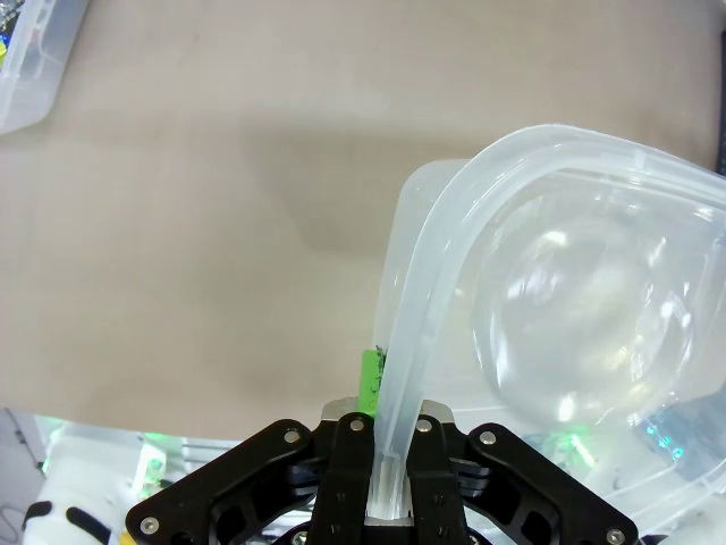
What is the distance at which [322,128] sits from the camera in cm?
28.0

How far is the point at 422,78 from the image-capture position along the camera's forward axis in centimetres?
28.0

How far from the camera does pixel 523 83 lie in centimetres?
29.4

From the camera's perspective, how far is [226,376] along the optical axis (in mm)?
328

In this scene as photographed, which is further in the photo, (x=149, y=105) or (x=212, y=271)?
(x=212, y=271)

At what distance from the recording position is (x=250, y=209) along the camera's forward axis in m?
0.289

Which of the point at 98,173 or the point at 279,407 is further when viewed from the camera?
the point at 279,407

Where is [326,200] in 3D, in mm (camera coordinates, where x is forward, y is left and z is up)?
(297, 27, 57)

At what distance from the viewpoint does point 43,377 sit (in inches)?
11.57

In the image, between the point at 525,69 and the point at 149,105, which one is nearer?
the point at 149,105

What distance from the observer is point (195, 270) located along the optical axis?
29.5 cm

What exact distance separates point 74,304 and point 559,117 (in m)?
0.440

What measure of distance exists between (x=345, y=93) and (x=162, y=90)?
0.434 feet

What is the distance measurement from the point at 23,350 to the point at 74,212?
0.488ft

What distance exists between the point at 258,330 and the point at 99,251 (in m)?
0.144

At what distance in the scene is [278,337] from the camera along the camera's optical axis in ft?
1.070

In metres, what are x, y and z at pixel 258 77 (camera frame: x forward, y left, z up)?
(0.259, 0.074, 0.141)

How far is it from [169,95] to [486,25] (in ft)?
0.806

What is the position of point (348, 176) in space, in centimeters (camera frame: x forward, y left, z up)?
(29.5, 1.0, 7.5)

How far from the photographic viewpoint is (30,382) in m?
0.292

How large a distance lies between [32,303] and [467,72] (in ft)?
1.336
